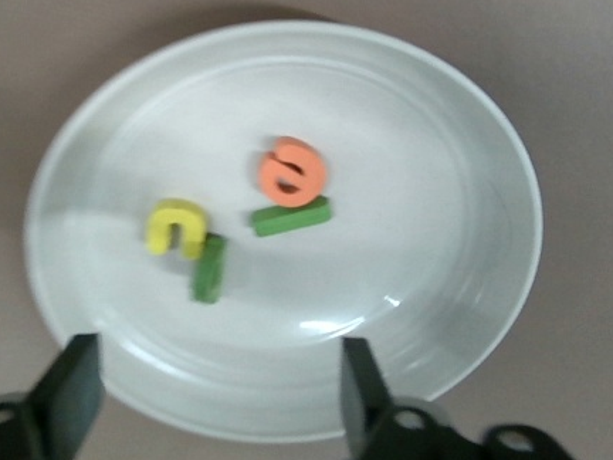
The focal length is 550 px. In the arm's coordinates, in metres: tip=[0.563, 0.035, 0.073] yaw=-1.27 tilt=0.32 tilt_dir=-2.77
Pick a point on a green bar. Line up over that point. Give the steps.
Green bar: at (293, 216)
Going straight down, the gripper lands at: (228, 227)
Offset right in the image ≈ 0.026 m
Offset up in the image ≈ 0.009 m
Image right, in the arm's axes = (cos(yaw), sin(yaw)) = (cos(-1.27), sin(-1.27)) = (0.296, -0.955)
Image up, in the arm's axes = (-sin(yaw), cos(yaw)) = (0.955, 0.296)
Move = offset right × image right + offset up × image up = 0.026 × (0.296, -0.955) + 0.009 × (0.955, 0.296) = (0.016, -0.022) m
Target = tip + move = (0.563, 0.035) + (0.016, -0.022) = (0.579, 0.013) m
Length of the move = √(0.016² + (-0.022)²) = 0.027 m
Lined up before moving (within 0.02 m)? 0.027 ≥ 0.02, so no
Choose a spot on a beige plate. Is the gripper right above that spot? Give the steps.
Beige plate: at (440, 145)
Going straight down, the gripper lands at: (228, 227)
Offset right in the image ≈ 0.082 m
Offset up in the image ≈ 0.038 m
Image right, in the arm's axes = (cos(yaw), sin(yaw)) = (cos(-1.27), sin(-1.27)) = (0.296, -0.955)
Image up, in the arm's axes = (-sin(yaw), cos(yaw)) = (0.955, 0.296)
Move = offset right × image right + offset up × image up = 0.082 × (0.296, -0.955) + 0.038 × (0.955, 0.296) = (0.061, -0.067) m
Target = tip + move = (0.563, 0.035) + (0.061, -0.067) = (0.624, -0.032) m
Length of the move = √(0.061² + (-0.067)²) = 0.091 m
Lined up (within 0.02 m)? 0.091 ≥ 0.02, so no
